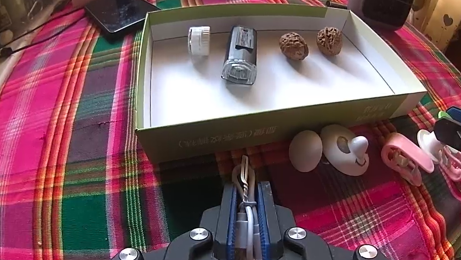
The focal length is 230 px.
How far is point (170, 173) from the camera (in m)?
0.137
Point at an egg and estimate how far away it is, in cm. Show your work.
Pixel: (304, 151)
Edge pixels: (305, 130), (305, 172)
Size in the image = 172 − 130 = 42 px
Real size ≈ 2.6 cm
Depth = focal length × real size ÷ size in the image = 230 × 2.6 ÷ 42 = 14.2 cm
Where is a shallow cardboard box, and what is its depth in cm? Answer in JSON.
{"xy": [268, 130], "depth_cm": 13.8}
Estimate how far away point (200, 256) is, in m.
0.070
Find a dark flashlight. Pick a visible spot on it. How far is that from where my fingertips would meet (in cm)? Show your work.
Where the fingertips would meet: at (245, 190), depth ≈ 13.1 cm
Dark flashlight: at (241, 59), depth ≈ 17.3 cm
Ahead = object depth − fingertip depth = 17.3 − 13.1 = 4.2 cm
Right of the fingertips ≈ -0.4 cm
Down from the fingertips ≈ -9.0 cm
Total distance = √(ahead² + right² + down²) = √(4.2² + (-0.4)² + (-9.0)²) = 9.9 cm
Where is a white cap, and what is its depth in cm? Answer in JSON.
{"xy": [199, 40], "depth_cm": 18.4}
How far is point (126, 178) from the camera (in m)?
0.131
